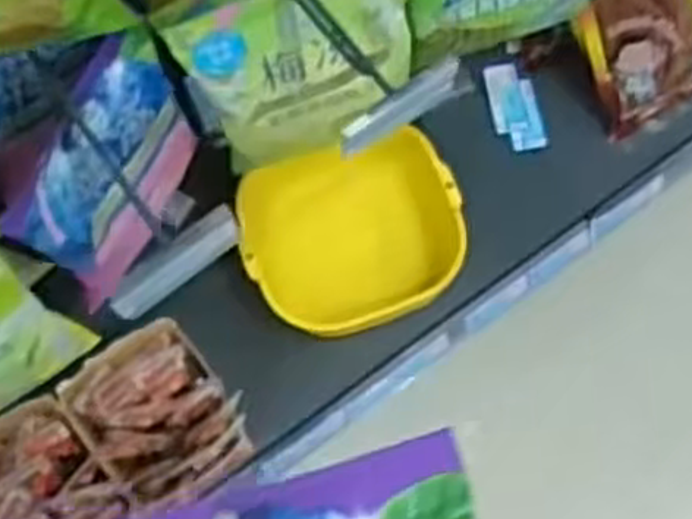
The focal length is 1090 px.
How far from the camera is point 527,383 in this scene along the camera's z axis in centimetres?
156.6

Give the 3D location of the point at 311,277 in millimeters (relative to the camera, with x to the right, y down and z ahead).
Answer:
(-36, 19, 1145)

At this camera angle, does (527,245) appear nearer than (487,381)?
Yes

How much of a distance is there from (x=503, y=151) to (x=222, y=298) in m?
0.35

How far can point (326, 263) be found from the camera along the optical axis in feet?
3.75

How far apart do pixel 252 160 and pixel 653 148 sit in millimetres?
546

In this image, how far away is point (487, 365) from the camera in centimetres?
157.9

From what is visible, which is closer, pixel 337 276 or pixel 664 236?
pixel 337 276

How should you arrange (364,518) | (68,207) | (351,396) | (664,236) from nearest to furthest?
1. (364,518)
2. (68,207)
3. (351,396)
4. (664,236)

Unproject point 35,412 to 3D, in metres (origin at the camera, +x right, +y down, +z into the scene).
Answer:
(-0.267, 0.132, 0.968)

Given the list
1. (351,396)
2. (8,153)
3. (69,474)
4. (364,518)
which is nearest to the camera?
(364,518)

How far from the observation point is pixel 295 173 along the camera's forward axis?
114.2 cm

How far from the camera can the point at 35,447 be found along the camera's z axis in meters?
0.97

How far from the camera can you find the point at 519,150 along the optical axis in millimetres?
1186

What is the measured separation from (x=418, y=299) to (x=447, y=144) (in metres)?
0.20

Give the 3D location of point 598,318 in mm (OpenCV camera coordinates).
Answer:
(355, 84, 1506)

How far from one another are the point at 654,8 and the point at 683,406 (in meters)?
0.62

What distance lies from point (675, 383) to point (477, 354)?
28.4 cm

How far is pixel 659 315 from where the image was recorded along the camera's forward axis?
4.865 ft

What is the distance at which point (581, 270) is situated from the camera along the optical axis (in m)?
1.52

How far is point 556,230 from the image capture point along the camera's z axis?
117.0cm

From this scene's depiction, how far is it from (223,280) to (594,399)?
2.115 feet
